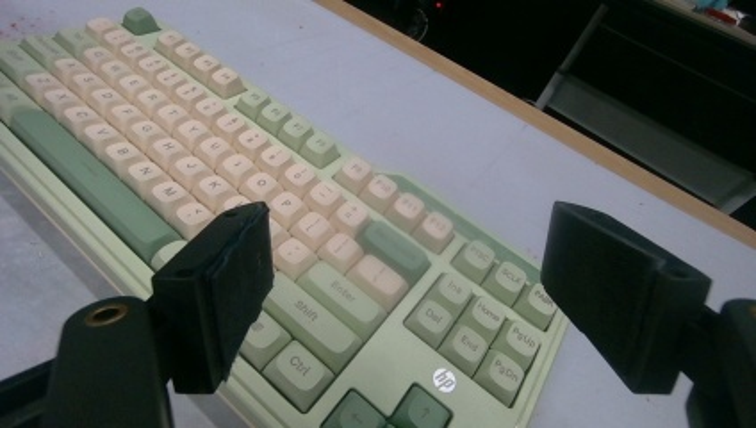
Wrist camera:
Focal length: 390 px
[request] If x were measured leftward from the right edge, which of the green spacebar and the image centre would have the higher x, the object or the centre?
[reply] the object
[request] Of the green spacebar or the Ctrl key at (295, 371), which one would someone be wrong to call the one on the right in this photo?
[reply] the green spacebar
